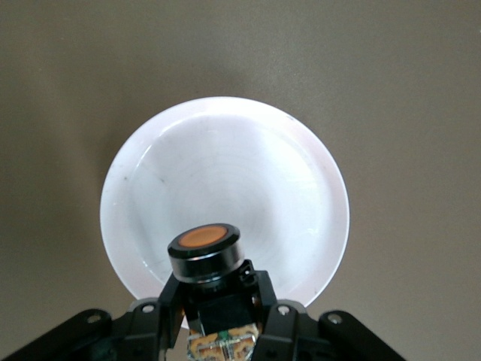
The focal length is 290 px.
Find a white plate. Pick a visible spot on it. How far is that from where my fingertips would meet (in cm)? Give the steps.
Where the fingertips would meet: pixel (223, 287), depth ≈ 16.4 cm
White plate: pixel (233, 161), depth ≈ 22.2 cm
Ahead = object depth - fingertip depth = 22.2 - 16.4 = 5.8 cm
Right of the fingertips ≈ 0.4 cm
Down from the fingertips ≈ -7.5 cm
Total distance = sqrt(ahead^2 + right^2 + down^2) = sqrt(5.8^2 + 0.4^2 + (-7.5)^2) = 9.5 cm
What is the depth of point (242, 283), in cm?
14.0
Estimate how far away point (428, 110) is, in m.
0.22
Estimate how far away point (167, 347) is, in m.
0.12
